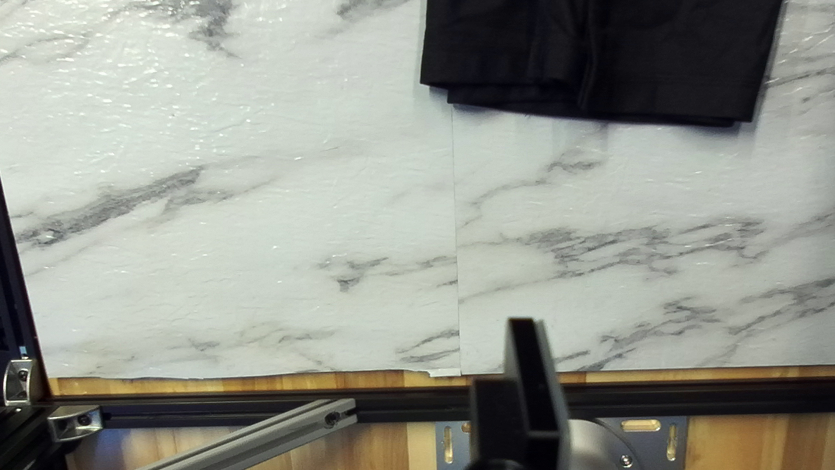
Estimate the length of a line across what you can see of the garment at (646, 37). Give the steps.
Physical span ~ 20.8 cm
Edges: (424, 37), (772, 37)
Span in pixels = 772 - 424 = 348 px
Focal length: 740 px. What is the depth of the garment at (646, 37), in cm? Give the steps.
Depth = focal length * physical span / span in pixels = 740 * 20.8 / 348 = 44.2 cm
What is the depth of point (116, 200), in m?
0.504
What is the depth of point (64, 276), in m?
0.523
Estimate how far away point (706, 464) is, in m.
0.565
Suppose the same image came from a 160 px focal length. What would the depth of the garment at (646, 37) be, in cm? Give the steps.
Depth = focal length * physical span / span in pixels = 160 * 20.8 / 348 = 9.6 cm
